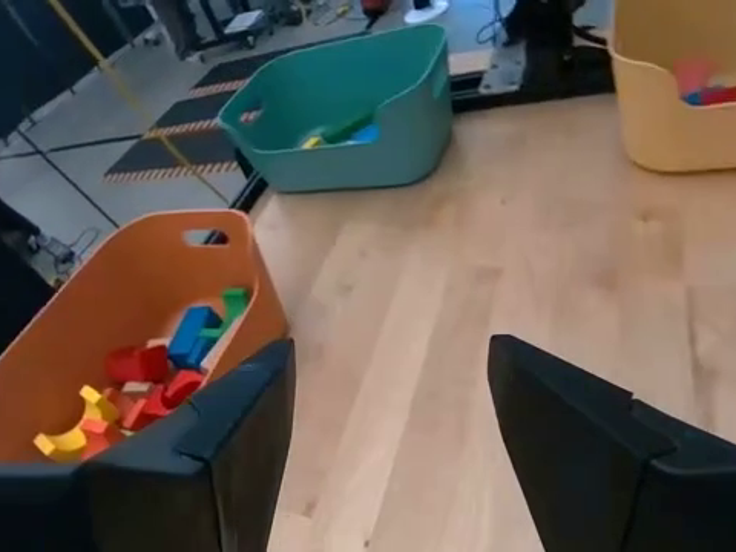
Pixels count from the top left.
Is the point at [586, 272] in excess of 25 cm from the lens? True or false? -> true
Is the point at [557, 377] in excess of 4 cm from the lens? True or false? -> true
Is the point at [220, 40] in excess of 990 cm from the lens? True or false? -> false
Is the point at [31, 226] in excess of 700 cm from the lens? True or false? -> false
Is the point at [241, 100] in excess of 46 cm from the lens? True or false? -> true
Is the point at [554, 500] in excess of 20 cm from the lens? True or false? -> false
